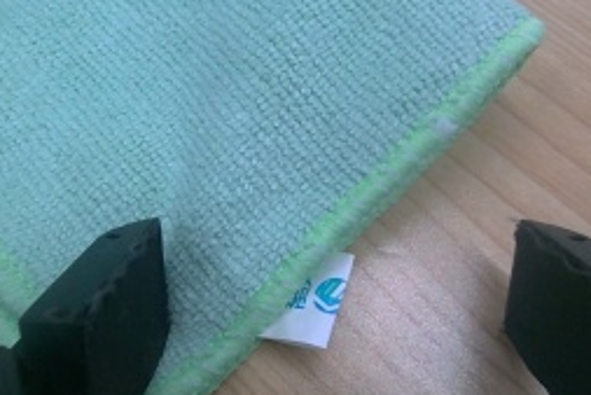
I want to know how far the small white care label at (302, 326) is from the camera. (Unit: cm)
10.3 cm.
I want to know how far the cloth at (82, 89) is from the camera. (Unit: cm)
10.7 cm.
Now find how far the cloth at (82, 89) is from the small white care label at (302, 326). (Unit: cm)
6.7 cm.
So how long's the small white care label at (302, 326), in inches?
0.8 in.
